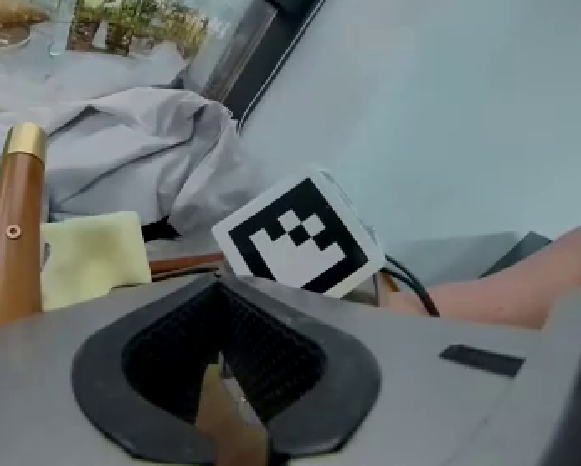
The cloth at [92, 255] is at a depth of 15.9 cm.
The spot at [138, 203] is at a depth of 41.3 cm.
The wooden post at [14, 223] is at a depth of 7.7 cm.
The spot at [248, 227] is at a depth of 13.0 cm.
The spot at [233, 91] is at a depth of 65.8 cm.
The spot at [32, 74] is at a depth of 39.1 cm.
